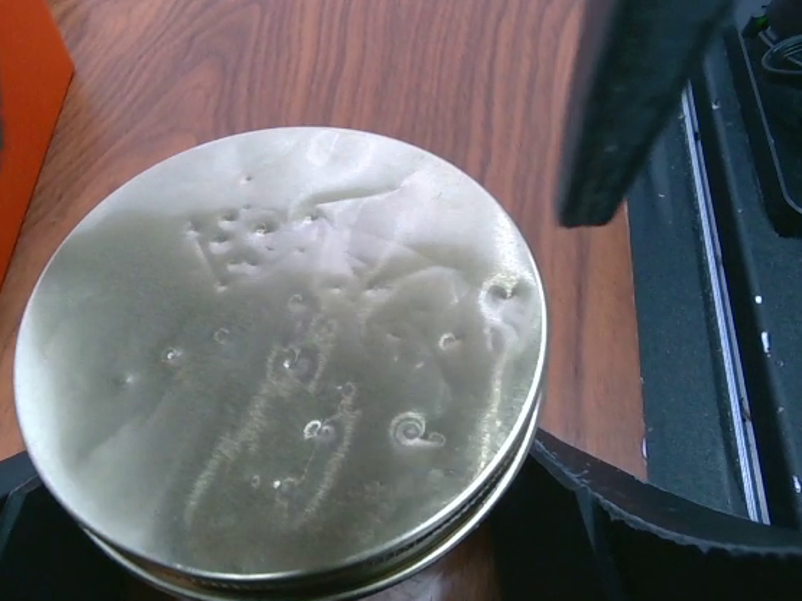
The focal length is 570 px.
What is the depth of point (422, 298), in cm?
8.5
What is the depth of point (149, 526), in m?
0.07
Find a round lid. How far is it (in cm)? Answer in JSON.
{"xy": [279, 353], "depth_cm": 8.2}
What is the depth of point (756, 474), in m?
0.15
